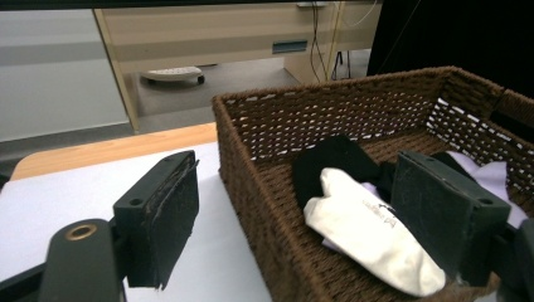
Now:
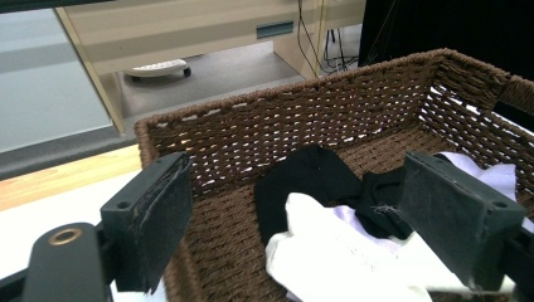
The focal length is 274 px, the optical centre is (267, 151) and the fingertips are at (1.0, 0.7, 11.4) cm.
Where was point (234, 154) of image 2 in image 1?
[277, 135]
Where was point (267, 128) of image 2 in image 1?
[306, 117]
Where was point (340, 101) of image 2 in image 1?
[365, 101]
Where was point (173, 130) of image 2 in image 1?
[237, 107]
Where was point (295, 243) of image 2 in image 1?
[331, 203]
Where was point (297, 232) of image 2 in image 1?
[332, 195]
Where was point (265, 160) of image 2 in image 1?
[298, 145]
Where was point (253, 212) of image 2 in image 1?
[290, 184]
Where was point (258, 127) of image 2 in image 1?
[299, 115]
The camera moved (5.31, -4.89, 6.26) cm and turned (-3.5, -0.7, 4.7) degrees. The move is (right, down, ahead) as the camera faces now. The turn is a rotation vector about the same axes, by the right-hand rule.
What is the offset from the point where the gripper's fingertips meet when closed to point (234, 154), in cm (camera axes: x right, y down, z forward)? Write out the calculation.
In image 1: (277, 135)
Lens distortion: small
With the camera's turn undone = (277, 135) rotated by (3.5, 0.7, -4.7) degrees = (278, 117)
Parallax in x = 278 - 234 = 44 px
Pixels from centre = 278 - 267 = 11 px
Depth = (focal length · move right - pixels from centre · move ahead) / parallax = (274 · 5.31 - 11 · 6.26) / 44 = (1454.94 - 68.86) / 44 = 1386.08 / 44 = 31.5 cm
Right of the camera = (x - centre x) · depth / focal length = (234 - 267) · 31.5 / 274 = -3.8 cm
Down from the camera = (y - centre y) · depth / focal length = (154 - 151) · 31.5 / 274 = 0.3 cm
From the fingertips = (right, down, depth) - fingertips = (-3.8, 0.3, 31.5) - (1.0, 0.7, 11.4) = (-4.8, -0.4, 20.1) cm
Would closing now pinch that exact spot? no
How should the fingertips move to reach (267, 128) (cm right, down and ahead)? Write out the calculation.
In image 1: (306, 117)
Lens distortion: small
With the camera's turn undone = (306, 117) rotated by (3.5, 0.7, -4.7) degrees = (306, 97)
Parallax in x = 306 - 267 = 39 px
Pixels from centre = 306 - 267 = 39 px
Depth = (focal length · move right - pixels from centre · move ahead) / parallax = (274 · 5.31 - 39 · 6.26) / 39 = (1454.94 - 244.14) / 39 = 1210.8 / 39 = 31.0 cm
Right of the camera = (x - centre x) · depth / focal length = (267 - 267) · 31.0 / 274 = 0.0 cm
Down from the camera = (y - centre y) · depth / focal length = (128 - 151) · 31.0 / 274 = -2.6 cm
From the fingertips = (right, down, depth) - fingertips = (0.0, -2.6, 31.0) - (1.0, 0.7, 11.4) = (-1.0, -3.3, 19.6) cm
Would closing now pinch that exact spot? no
